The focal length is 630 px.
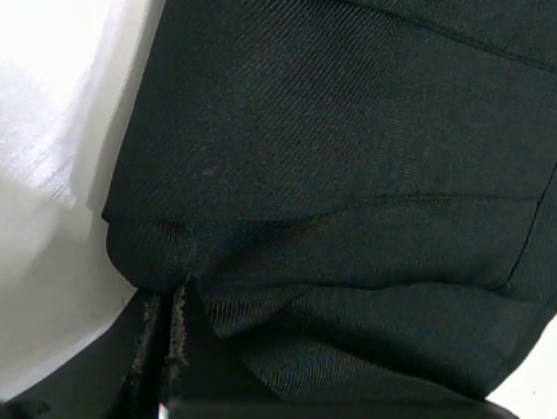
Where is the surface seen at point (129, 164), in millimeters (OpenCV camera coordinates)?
(-33, -10, 134)

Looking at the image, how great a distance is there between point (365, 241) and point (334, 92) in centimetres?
4.9

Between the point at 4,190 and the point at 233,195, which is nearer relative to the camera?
the point at 4,190

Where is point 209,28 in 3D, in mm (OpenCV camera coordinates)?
(-15, -39, 134)

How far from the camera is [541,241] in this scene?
27.0 cm

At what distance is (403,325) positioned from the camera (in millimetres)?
216

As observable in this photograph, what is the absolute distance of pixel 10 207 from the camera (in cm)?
12.2

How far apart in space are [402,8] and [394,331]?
0.10m

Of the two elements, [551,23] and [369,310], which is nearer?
[369,310]

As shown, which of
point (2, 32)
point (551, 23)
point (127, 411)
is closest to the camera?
point (127, 411)

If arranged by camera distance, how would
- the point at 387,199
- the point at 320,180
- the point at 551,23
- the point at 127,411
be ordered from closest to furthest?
the point at 127,411 < the point at 320,180 < the point at 387,199 < the point at 551,23

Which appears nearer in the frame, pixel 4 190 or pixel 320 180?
pixel 4 190

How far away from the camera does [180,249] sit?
0.14m

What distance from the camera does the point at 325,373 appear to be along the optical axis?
0.19m

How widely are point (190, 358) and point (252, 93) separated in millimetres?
70

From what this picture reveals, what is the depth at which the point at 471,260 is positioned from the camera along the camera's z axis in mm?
237

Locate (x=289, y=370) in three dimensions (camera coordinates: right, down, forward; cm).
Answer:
(0.3, 4.5, 18.0)

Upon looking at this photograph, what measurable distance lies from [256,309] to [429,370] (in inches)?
3.68

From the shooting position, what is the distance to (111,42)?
0.413ft

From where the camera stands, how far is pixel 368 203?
0.18 metres

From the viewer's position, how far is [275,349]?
0.18 metres

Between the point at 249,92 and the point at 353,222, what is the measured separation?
58 mm

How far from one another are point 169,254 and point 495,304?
16.4cm
